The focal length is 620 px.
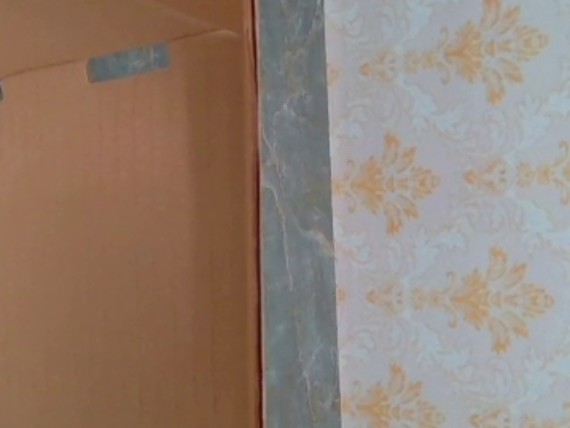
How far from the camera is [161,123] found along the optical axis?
0.402 ft

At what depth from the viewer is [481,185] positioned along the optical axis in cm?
36.1

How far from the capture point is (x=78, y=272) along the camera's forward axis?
0.132 metres

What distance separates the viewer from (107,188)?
127mm

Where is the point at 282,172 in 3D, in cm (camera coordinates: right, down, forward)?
(-0.2, -2.2, 34.3)

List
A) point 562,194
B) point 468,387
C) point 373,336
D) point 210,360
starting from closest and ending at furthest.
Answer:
point 210,360
point 562,194
point 468,387
point 373,336

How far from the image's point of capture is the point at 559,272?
0.342m

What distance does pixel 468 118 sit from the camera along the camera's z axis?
0.364 metres

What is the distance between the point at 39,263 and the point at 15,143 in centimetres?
2.7

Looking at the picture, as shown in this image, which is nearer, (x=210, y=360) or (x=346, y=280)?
(x=210, y=360)

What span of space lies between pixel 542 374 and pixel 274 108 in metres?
0.209

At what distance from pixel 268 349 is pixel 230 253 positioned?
21.3cm

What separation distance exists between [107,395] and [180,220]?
41 mm

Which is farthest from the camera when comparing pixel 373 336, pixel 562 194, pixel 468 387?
pixel 373 336

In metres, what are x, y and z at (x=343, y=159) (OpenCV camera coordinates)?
(0.037, -0.034, 0.401)

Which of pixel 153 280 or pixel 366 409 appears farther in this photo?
pixel 366 409

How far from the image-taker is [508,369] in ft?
1.162

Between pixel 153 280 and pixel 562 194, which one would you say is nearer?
pixel 153 280

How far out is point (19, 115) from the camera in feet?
0.436

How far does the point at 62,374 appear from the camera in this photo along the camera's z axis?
0.134 m

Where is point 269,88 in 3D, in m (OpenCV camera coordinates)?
(-0.008, -0.067, 0.336)

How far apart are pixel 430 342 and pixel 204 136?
291 millimetres

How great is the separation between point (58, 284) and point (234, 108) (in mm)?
55
